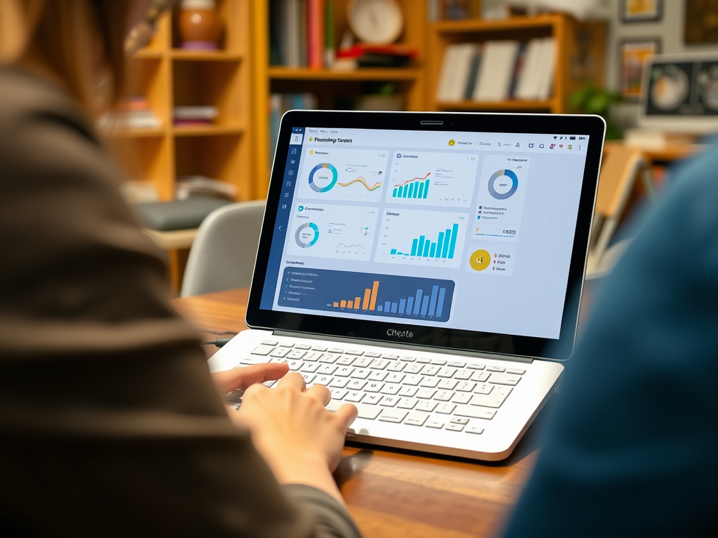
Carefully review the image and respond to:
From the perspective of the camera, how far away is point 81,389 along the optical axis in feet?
1.32

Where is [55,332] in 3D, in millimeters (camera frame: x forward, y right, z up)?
(390, -141, -29)

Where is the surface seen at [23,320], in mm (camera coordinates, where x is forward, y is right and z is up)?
(385, -154, -24)

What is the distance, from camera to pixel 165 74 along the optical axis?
11.8 ft

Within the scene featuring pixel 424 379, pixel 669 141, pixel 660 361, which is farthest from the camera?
pixel 669 141

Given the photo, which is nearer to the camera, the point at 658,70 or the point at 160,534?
the point at 160,534

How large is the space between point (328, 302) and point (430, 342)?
0.15 metres

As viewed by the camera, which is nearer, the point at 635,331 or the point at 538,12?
the point at 635,331

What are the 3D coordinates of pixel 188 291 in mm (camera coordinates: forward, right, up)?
(1732, -353, -47)

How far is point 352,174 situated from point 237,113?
2.94 meters

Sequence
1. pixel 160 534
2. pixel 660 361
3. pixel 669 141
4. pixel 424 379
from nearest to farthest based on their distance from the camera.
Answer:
pixel 660 361, pixel 160 534, pixel 424 379, pixel 669 141

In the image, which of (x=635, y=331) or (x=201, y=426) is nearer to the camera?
(x=635, y=331)

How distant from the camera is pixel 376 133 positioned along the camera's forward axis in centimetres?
110

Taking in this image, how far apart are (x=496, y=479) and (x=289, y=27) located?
3462 millimetres

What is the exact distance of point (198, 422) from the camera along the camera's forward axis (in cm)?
45

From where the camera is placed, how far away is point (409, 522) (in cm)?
68

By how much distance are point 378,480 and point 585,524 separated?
44cm

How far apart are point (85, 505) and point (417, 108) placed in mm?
4250

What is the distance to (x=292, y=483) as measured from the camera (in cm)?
66

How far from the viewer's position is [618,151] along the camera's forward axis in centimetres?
325

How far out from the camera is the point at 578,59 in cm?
409

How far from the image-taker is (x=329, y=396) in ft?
2.84

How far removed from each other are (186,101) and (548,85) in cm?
174
